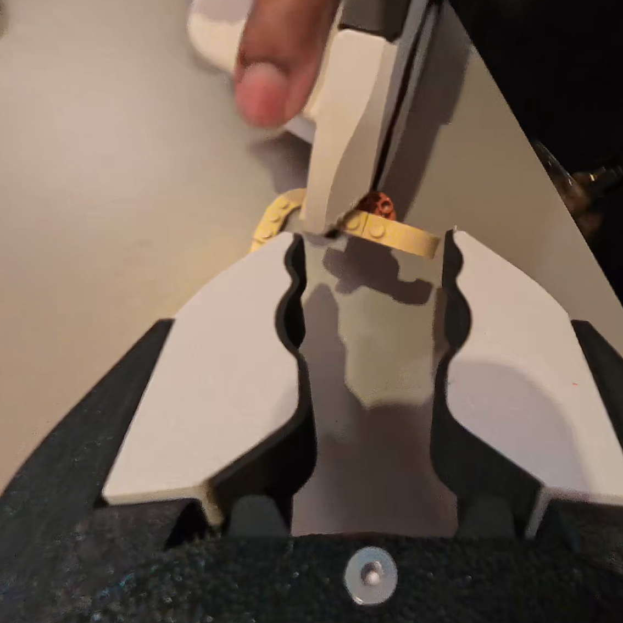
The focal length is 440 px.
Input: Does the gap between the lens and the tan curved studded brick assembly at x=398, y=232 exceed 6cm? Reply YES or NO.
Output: YES
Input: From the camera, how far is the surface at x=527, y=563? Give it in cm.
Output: 5.0cm
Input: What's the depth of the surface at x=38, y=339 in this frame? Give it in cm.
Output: 19.2cm
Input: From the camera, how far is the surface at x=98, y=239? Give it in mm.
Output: 197mm
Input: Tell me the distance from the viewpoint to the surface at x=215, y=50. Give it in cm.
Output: 11.8cm
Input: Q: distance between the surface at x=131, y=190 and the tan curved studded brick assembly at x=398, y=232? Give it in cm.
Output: 12.5cm
